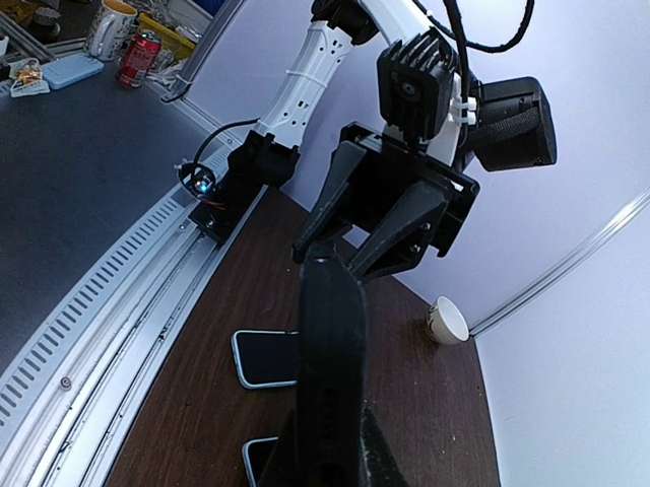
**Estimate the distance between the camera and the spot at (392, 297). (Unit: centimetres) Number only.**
74.2

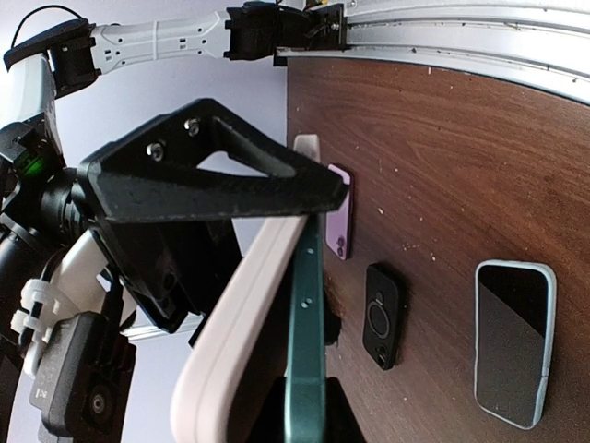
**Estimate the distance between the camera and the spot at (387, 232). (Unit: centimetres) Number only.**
37.9

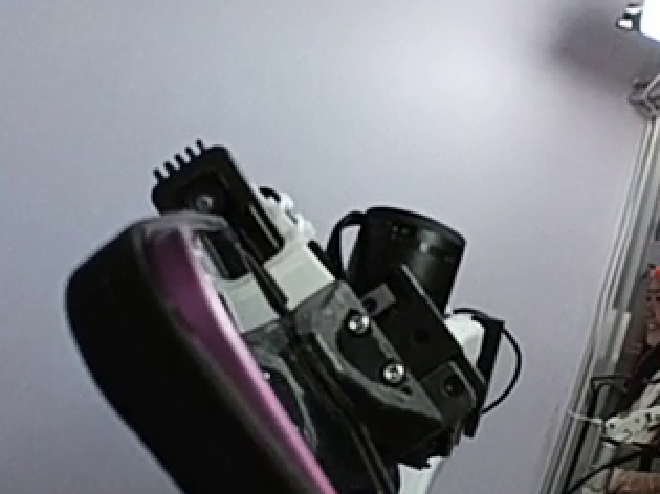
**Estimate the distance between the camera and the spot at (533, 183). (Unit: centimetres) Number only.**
77.4

